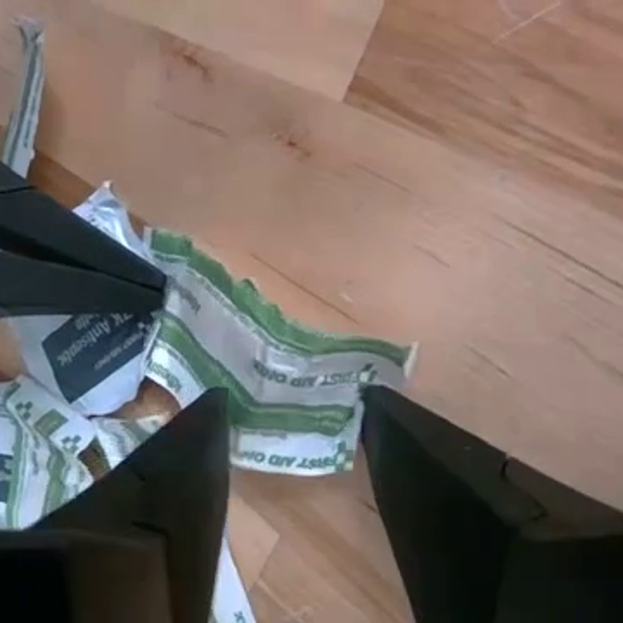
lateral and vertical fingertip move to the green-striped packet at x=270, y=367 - left 0.3 inches, up 0.3 inches
